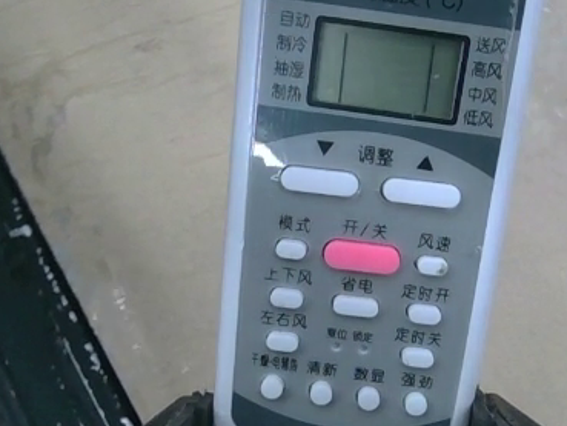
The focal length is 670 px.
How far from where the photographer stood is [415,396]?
127mm

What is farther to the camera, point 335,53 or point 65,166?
point 65,166

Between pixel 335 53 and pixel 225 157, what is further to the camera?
pixel 225 157

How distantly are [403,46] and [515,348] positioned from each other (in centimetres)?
19.6

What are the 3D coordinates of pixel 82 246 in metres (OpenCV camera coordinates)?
(-0.098, 0.017, 0.338)

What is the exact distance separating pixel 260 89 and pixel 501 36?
43 millimetres

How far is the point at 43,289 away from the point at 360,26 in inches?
10.28

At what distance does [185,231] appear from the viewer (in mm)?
327

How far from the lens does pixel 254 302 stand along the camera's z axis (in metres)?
0.13

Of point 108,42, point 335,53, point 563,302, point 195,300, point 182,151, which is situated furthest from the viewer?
point 108,42

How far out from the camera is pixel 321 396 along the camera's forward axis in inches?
5.05

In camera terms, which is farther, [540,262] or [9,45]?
[9,45]

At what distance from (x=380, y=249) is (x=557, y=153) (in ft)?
0.67

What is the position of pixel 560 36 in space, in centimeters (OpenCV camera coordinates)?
(13.0, -8.3, 30.7)

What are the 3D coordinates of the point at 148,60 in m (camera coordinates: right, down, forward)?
(-0.068, -0.077, 0.356)

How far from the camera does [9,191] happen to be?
354mm

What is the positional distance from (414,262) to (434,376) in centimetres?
2.3

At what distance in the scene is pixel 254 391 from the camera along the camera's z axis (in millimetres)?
130

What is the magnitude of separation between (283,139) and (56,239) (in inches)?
9.77

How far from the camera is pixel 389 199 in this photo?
0.12 metres

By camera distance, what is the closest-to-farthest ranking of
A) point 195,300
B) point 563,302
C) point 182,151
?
point 563,302, point 195,300, point 182,151

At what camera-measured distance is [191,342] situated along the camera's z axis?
1.022 ft

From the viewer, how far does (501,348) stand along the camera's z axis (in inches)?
10.90
